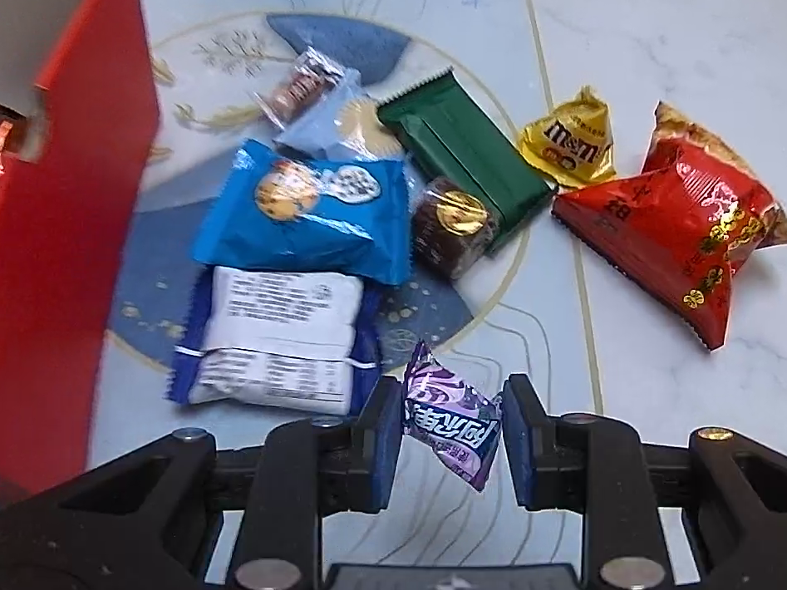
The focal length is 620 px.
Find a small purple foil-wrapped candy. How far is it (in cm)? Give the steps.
Pixel: (452, 421)
Opposite edges: (404, 379), (495, 455)
Span in pixels = √((495 - 404)² + (455 - 379)²) = 119 px
Physical span ≈ 2.8 cm
Distance = focal length × physical span / span in pixels = 620 × 2.8 / 119 = 14.6 cm
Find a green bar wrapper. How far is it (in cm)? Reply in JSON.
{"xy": [463, 155], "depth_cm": 29.7}
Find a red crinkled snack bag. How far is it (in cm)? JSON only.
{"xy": [683, 222], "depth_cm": 26.1}
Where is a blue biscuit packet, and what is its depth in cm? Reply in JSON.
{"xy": [309, 209], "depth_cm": 24.8}
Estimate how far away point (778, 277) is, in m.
0.321
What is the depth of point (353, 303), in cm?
24.8
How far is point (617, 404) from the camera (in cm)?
26.1
